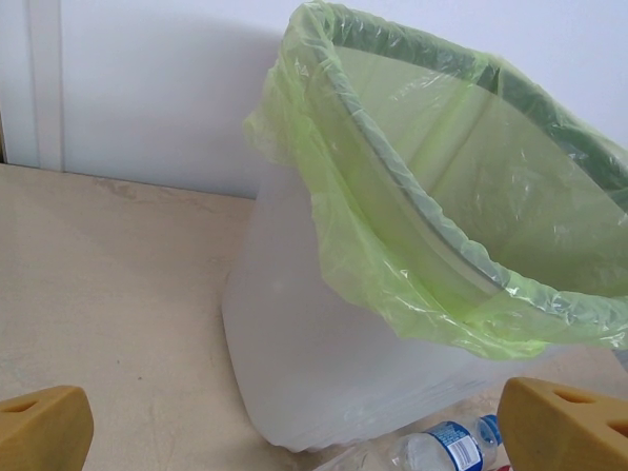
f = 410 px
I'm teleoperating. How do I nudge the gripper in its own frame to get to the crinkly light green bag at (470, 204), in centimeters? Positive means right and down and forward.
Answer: [17.4, 6.2, 30.6]
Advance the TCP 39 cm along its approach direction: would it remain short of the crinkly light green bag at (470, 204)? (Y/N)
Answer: N
